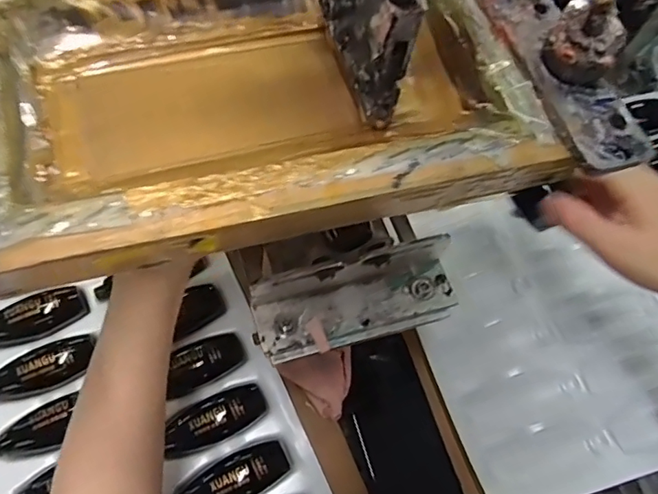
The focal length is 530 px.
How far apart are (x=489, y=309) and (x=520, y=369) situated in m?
0.063

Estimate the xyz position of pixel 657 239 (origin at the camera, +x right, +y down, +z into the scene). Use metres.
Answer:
(0.192, -0.003, 0.328)

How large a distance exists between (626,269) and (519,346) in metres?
0.193

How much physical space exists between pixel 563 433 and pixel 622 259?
8.43 inches

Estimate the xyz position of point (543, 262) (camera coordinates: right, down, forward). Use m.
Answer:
(0.211, 0.017, 0.542)

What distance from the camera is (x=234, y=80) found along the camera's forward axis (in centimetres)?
25.8

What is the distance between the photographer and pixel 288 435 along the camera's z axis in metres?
0.439

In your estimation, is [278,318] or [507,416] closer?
[278,318]

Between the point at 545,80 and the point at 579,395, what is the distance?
1.137 feet

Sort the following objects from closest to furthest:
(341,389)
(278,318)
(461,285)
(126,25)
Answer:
1. (126,25)
2. (278,318)
3. (341,389)
4. (461,285)

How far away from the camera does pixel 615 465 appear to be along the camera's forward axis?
460mm

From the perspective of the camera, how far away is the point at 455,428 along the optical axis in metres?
0.462

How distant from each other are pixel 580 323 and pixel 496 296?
8.4cm

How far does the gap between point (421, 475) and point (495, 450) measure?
167mm

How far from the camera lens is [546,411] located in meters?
0.486

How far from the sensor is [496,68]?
25.1 centimetres

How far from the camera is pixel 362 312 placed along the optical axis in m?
0.361

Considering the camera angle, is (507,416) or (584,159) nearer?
(584,159)

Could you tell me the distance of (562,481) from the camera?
0.449 m

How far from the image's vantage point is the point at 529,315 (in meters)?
0.525

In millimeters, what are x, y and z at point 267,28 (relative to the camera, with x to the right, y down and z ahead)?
(-32, -111, 276)

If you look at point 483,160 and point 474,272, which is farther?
point 474,272

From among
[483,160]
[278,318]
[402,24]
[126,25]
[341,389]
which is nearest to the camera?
[402,24]
